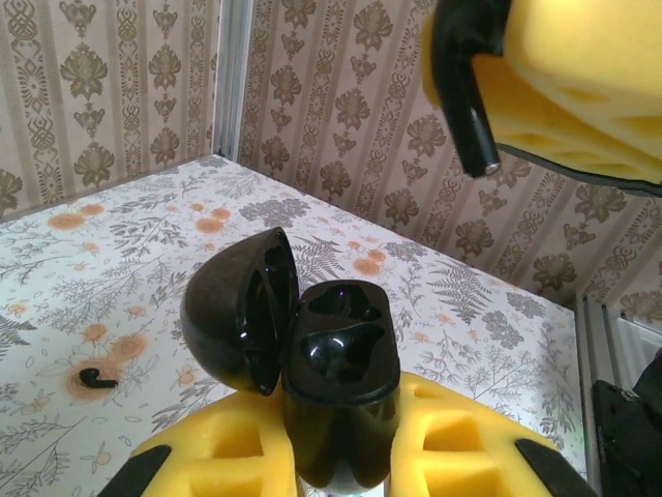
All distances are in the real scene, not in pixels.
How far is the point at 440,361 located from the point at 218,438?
433 mm

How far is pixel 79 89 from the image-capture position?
1.802ft

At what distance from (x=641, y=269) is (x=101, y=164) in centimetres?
85.4

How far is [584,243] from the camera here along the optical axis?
63.1 centimetres

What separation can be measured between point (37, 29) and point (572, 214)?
2.522 ft

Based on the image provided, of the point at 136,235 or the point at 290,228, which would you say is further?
the point at 290,228

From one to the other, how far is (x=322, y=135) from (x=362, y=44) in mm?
173

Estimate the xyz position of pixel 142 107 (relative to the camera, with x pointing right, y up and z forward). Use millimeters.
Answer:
(-314, 232, 653)

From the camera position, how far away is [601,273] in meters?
0.638

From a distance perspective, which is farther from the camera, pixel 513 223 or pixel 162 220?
pixel 513 223

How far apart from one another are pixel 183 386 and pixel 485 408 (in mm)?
351

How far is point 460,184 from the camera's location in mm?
682

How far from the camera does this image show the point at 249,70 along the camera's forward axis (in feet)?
2.542

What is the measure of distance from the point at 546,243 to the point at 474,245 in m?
0.115

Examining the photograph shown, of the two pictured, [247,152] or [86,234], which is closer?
[86,234]

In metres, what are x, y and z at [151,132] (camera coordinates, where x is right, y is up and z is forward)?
(-0.316, 0.202, 0.692)

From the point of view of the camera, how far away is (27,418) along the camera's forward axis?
31.2 centimetres

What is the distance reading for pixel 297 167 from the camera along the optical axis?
816mm

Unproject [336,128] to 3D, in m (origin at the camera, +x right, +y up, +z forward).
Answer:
(0.004, 0.222, 0.743)

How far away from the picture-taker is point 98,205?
57.1 cm

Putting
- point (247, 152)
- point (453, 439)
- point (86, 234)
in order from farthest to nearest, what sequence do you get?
1. point (247, 152)
2. point (86, 234)
3. point (453, 439)

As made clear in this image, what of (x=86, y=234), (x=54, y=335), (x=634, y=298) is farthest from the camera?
(x=634, y=298)

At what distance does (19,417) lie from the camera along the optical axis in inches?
12.28
